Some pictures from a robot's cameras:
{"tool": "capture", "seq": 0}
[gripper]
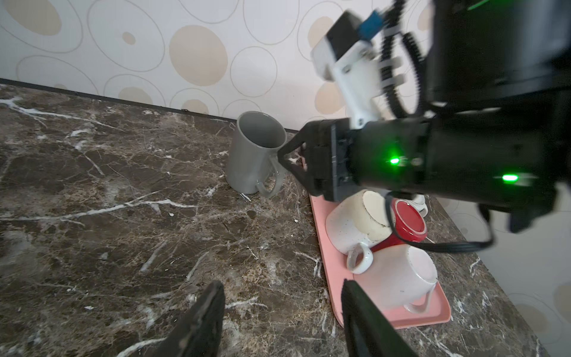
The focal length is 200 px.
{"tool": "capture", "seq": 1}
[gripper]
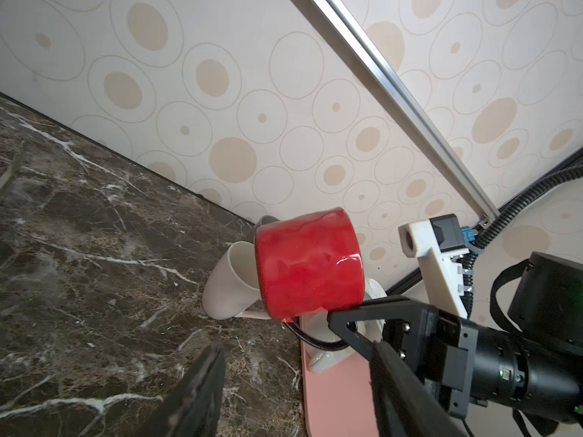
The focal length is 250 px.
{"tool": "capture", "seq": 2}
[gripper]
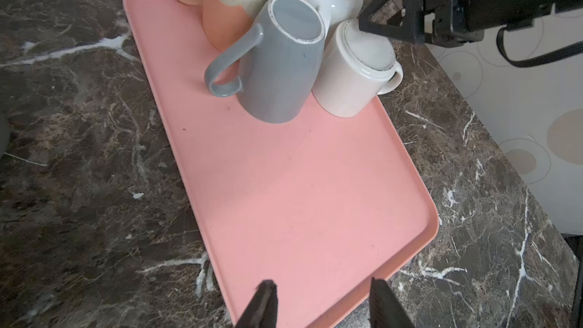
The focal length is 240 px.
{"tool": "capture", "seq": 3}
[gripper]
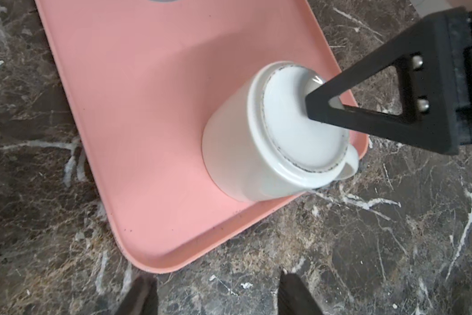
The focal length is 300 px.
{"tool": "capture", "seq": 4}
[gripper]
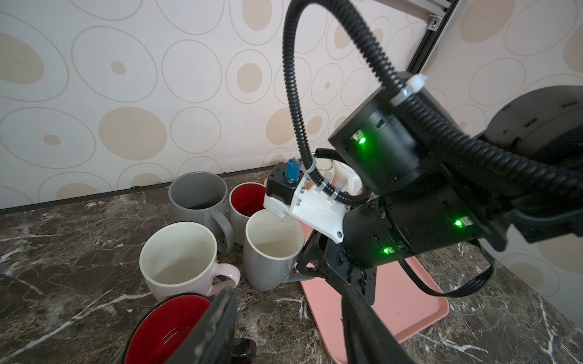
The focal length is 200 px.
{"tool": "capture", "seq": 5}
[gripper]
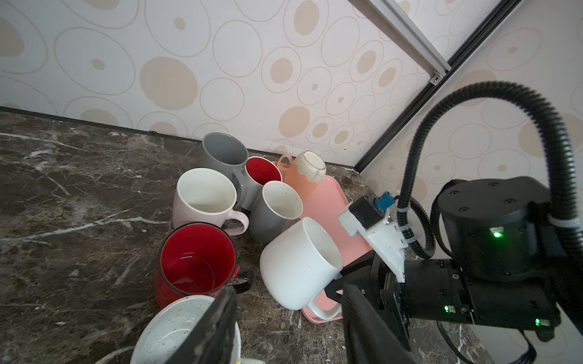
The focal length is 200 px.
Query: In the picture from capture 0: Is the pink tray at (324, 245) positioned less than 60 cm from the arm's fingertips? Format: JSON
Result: {"result": true}
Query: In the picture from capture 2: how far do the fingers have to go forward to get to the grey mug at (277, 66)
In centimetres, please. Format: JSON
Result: {"result_cm": 16}
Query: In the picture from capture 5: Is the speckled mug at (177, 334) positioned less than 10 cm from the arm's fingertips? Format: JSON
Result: {"result": false}
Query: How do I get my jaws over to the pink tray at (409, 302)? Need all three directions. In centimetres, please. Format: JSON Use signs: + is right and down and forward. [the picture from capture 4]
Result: {"right_cm": 23, "down_cm": 26, "forward_cm": 18}
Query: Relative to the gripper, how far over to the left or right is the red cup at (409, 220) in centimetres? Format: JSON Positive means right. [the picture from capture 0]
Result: {"right_cm": 24}
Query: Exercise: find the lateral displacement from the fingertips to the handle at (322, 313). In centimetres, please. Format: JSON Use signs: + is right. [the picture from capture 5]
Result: {"right_cm": 5}
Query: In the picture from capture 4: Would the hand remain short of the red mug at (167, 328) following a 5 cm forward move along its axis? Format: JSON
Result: {"result": true}
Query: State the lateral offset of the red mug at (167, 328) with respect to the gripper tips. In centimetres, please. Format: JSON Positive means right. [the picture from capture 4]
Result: {"right_cm": -14}
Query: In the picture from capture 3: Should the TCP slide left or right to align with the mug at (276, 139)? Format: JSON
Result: {"result": "right"}
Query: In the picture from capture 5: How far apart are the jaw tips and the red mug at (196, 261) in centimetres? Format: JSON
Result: {"result_cm": 26}
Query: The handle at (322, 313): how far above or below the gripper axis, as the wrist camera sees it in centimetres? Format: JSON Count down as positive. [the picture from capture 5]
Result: {"down_cm": 22}
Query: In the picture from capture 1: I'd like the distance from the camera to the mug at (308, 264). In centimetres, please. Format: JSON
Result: {"result_cm": 19}
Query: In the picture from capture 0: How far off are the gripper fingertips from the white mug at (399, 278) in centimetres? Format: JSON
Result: {"result_cm": 26}
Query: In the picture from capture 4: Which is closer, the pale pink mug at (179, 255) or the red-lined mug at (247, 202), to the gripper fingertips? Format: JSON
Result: {"result": "pale pink mug"}
